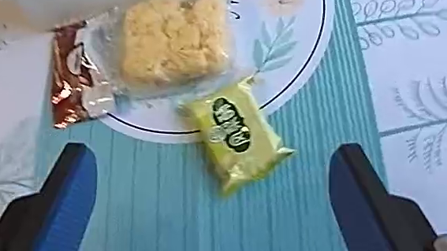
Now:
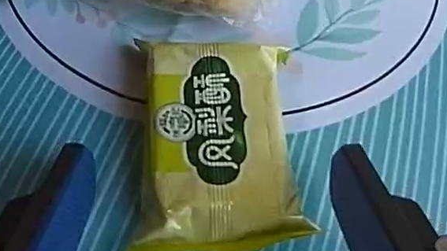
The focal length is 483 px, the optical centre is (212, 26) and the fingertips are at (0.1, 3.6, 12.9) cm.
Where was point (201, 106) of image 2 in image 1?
[223, 122]
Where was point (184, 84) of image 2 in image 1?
[212, 116]
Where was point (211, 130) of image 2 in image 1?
[231, 130]
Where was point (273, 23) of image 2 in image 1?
[241, 63]
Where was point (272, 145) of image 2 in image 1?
[260, 125]
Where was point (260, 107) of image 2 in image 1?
[248, 111]
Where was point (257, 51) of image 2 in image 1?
[237, 86]
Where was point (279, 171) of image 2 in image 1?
[268, 134]
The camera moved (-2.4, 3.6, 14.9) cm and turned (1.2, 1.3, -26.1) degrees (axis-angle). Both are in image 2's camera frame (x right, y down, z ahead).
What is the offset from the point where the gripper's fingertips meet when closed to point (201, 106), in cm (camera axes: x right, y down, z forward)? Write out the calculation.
Same point in image 1: (223, 122)
Lens distortion: too large to triangulate
Depth by eye ~ 12.7 cm
Right of the camera = (x - centre x) * depth / focal length = (201 - 212) * 12.7 / 483 = -0.3 cm
Down from the camera = (y - centre y) * depth / focal length = (106 - 26) * 12.7 / 483 = 2.1 cm
From the fingertips = (right, down, depth) - fingertips = (-0.3, 2.1, 12.7) - (0.1, 3.6, 12.9) = (-0.4, -1.5, -0.2) cm
Is that point where the fingertips would close? maybe
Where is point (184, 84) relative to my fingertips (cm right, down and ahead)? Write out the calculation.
Same point in image 1: (212, 116)
Lens distortion: too large to triangulate
Depth by eye ~ 13.1 cm
Right of the camera = (x - centre x) * depth / focal length = (184 - 212) * 13.1 / 483 = -0.8 cm
Down from the camera = (y - centre y) * depth / focal length = (84 - 26) * 13.1 / 483 = 1.6 cm
From the fingertips = (right, down, depth) - fingertips = (-0.8, 1.6, 13.1) - (0.1, 3.6, 12.9) = (-0.9, -2.0, 0.2) cm
Is that point where the fingertips would close? no
